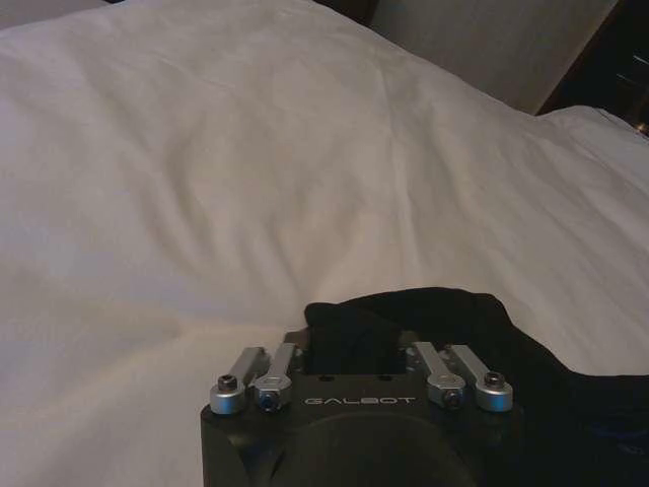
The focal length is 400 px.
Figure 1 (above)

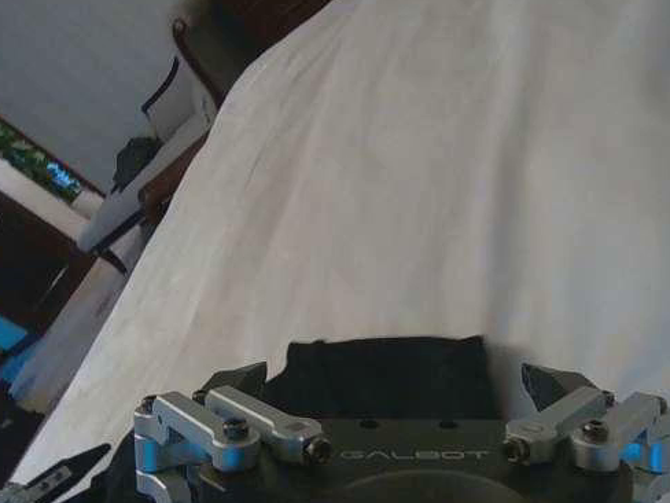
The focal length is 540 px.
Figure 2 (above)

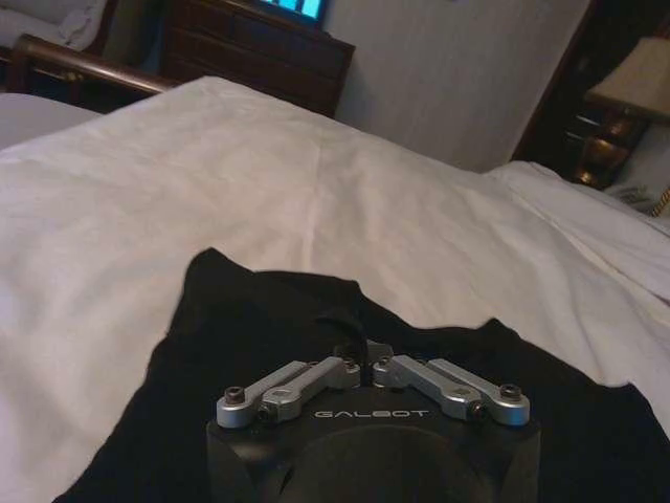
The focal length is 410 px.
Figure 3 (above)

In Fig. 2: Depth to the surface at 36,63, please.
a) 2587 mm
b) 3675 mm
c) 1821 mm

b)

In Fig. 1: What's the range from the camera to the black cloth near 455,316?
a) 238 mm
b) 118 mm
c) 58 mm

a)

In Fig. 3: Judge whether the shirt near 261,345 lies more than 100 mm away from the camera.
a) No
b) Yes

b)

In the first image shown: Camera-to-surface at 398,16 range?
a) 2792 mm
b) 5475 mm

a)

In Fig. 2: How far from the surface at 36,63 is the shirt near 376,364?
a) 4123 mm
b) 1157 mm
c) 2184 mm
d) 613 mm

a)

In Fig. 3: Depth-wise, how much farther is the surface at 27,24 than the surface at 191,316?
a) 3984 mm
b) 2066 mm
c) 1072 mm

b)

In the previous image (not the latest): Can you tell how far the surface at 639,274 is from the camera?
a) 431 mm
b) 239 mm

b)

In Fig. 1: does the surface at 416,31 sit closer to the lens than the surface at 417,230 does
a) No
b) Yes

a)

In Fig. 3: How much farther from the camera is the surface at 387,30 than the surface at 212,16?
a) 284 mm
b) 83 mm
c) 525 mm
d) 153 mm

c)

